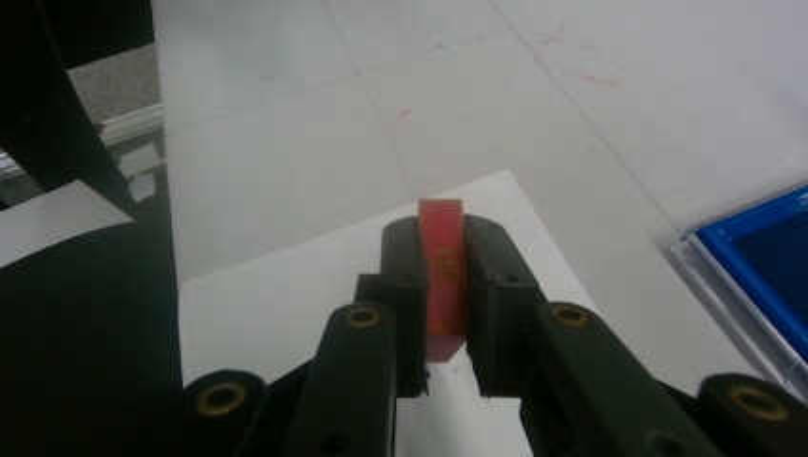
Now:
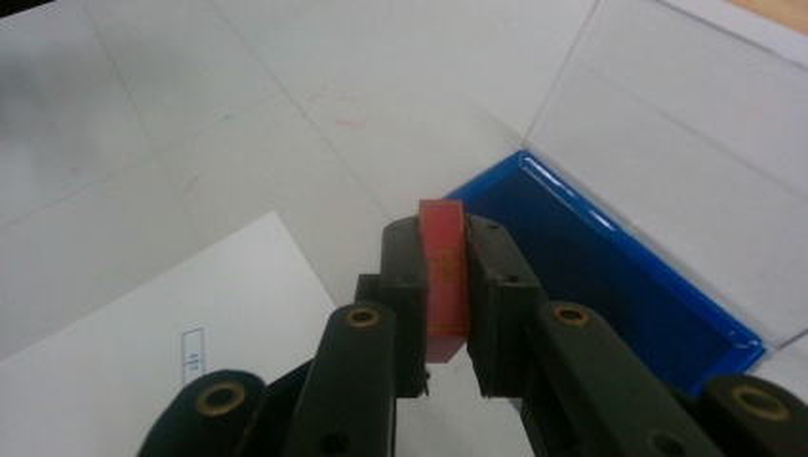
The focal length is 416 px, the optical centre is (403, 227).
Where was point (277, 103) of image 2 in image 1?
[503, 40]
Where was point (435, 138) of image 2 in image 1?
[718, 118]
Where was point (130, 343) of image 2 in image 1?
[333, 295]
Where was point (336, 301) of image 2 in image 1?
[595, 304]
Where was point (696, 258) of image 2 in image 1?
out of view
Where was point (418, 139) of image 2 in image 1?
[693, 117]
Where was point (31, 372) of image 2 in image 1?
[222, 300]
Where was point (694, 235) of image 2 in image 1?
out of view
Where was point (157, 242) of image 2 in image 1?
[361, 179]
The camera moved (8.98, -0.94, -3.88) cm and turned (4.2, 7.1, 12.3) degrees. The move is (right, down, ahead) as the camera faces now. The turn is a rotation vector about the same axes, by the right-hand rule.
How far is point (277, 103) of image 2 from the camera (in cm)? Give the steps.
In image 1: (503, 40)
Lens distortion: small
Corrected for the turn = (503, 40) rotated by (-4.2, -7.1, -12.3) degrees = (411, 67)
Shift in x = 411 - 277 = 134 px
Pixels from centre = 411 - 403 = 8 px
Depth = (focal length * move right - pixels from centre * move ahead) / shift = (416 * 8.98 - 8 * (-3.88)) / 134 = (3735.68 - (-31.04)) / 134 = 3766.72 / 134 = 28.1 cm
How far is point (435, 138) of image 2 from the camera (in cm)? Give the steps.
In image 1: (718, 118)
Lens distortion: small
Corrected for the turn = (718, 118) rotated by (-4.2, -7.1, -12.3) degrees = (615, 104)
Shift in x = 615 - 435 = 180 px
Pixels from centre = 615 - 403 = 212 px
Depth = (focal length * move right - pixels from centre * move ahead) / shift = (416 * 8.98 - 212 * (-3.88)) / 180 = (3735.68 - (-822.56)) / 180 = 4558.24 / 180 = 25.3 cm
